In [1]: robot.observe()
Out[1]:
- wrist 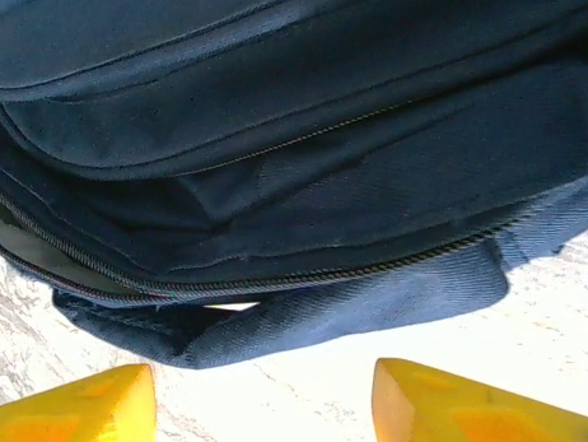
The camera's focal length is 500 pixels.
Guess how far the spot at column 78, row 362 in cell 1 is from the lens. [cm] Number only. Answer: 26.2
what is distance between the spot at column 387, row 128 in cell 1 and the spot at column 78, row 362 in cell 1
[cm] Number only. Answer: 21.3
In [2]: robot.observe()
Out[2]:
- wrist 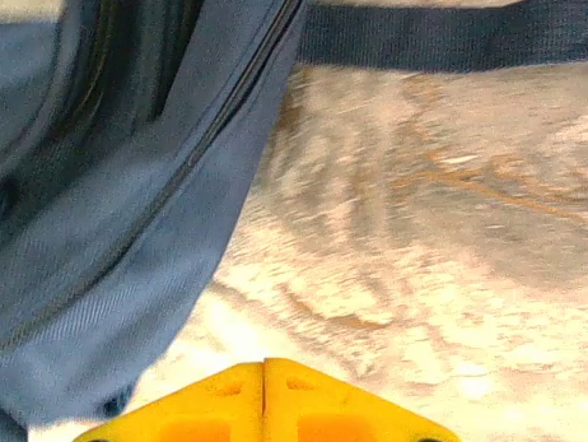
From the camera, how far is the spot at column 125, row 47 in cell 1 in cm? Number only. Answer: 14.3
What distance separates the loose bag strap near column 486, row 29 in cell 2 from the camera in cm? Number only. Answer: 17.6
